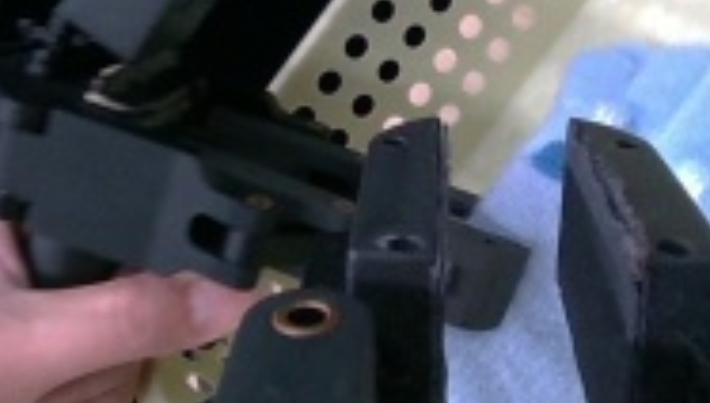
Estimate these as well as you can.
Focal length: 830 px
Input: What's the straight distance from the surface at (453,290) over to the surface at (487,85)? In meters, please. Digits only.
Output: 0.119
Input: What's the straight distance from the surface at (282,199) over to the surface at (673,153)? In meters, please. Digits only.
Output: 0.112
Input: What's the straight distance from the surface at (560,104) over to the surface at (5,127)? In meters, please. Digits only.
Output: 0.176
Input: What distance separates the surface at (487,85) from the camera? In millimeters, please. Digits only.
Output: 303
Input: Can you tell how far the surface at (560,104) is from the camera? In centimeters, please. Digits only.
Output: 28.0
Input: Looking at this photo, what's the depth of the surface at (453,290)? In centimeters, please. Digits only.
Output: 20.6
